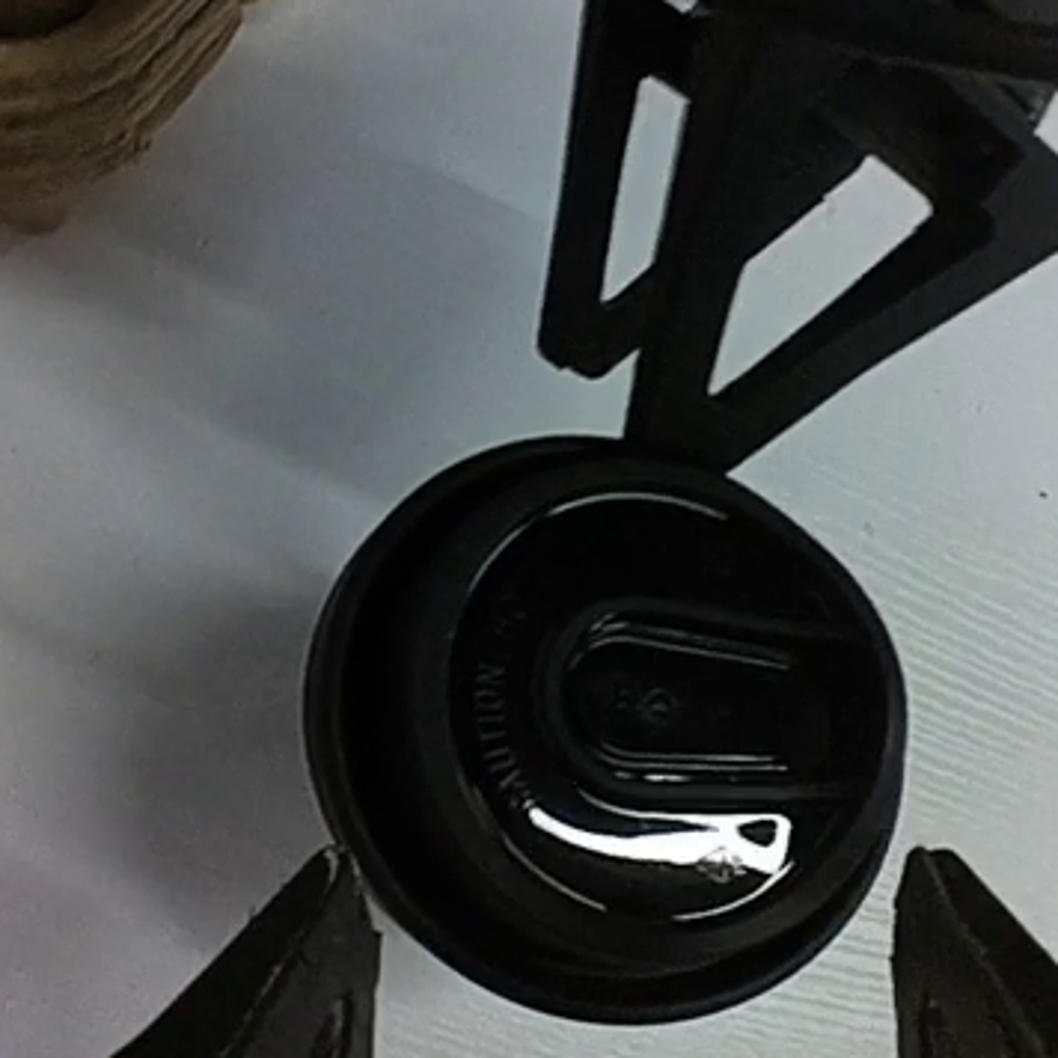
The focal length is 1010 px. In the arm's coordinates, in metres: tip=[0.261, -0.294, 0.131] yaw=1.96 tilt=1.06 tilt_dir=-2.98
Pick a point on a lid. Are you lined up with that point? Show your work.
Lid: at (607, 723)
Spot straight below the gripper: (554, 918)
Gap right in the image ≈ 0.006 m
Gap up in the image ≈ 0.027 m
Image right, in the arm's axes = (cos(yaw), sin(yaw)) = (cos(1.96), sin(1.96)) = (-0.379, 0.925)
Image up, in the arm's axes = (-sin(yaw), cos(yaw)) = (-0.925, -0.379)
Move = gap right × image right + gap up × image up = 0.006 × (-0.379, 0.925) + 0.027 × (-0.925, -0.379) = (-0.027, -0.005) m
New position = tip + move = (0.261, -0.294) + (-0.027, -0.005) = (0.234, -0.299) m
Distance to move = √((-0.027)² + (-0.005)²) = 0.027 m
Lined up (within 0.02 m)? 0.027 ≥ 0.02, so no
